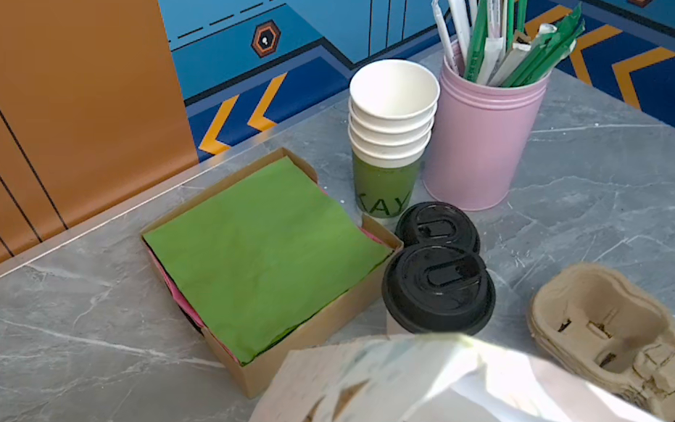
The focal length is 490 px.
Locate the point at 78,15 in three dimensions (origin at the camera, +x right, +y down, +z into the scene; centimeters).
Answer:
(-27.4, -19.0, 51.2)

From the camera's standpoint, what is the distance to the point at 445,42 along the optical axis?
0.537 meters

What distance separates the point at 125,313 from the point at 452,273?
349 millimetres

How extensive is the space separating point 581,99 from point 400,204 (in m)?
0.370

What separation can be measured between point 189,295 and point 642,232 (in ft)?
1.689

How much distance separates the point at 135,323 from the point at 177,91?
11.32 inches

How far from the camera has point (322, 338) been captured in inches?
19.03

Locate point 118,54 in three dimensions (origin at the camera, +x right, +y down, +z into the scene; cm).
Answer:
(-25.3, -16.6, 55.8)

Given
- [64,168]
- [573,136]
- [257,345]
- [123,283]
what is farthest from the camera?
[573,136]

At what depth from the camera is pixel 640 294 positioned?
46.5cm

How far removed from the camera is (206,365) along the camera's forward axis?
47.2 cm

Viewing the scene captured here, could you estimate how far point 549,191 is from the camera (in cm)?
64.6

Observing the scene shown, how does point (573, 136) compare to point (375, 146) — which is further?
point (573, 136)

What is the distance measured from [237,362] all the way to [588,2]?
756 millimetres

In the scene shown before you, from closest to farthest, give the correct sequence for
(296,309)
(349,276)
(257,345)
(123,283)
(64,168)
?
(257,345) → (296,309) → (349,276) → (123,283) → (64,168)

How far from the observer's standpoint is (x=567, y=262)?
569 millimetres

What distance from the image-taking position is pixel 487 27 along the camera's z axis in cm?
55.1

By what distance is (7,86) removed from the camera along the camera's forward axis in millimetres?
498

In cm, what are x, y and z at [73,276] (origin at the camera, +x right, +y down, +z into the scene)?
(-31.3, 7.3, 54.4)

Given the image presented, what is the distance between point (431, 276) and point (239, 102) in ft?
1.391

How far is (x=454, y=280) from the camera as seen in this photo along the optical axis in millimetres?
396

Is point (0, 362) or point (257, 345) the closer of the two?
point (257, 345)

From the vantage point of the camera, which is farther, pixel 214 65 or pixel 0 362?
pixel 214 65
